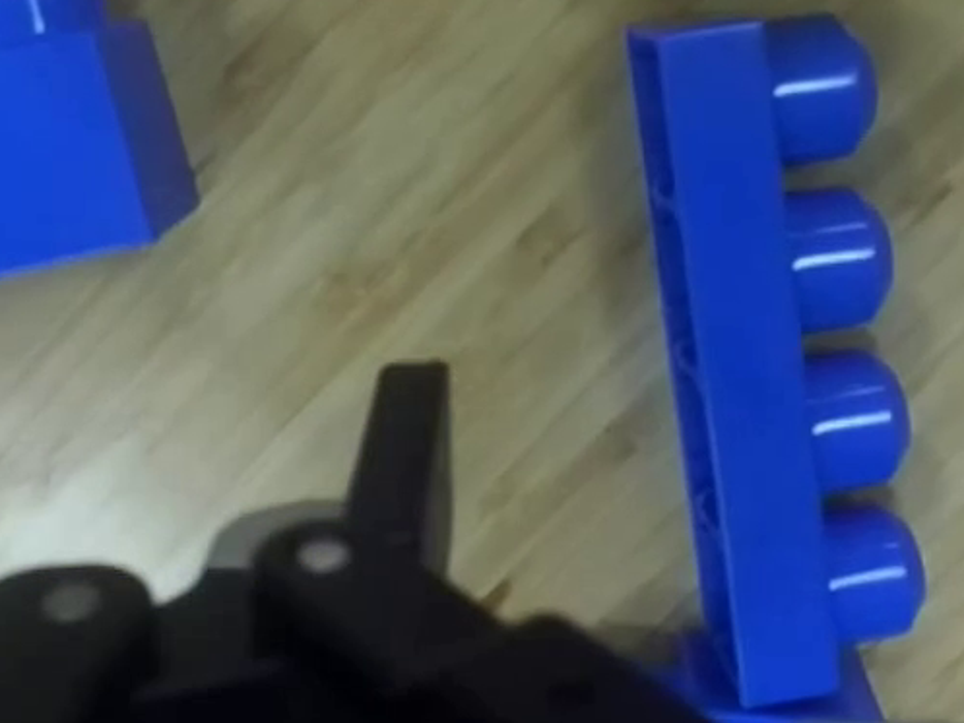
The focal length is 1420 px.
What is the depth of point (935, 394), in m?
0.276
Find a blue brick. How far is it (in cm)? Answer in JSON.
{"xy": [747, 90], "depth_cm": 23.1}
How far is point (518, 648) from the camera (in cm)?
9.5
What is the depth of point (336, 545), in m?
0.115
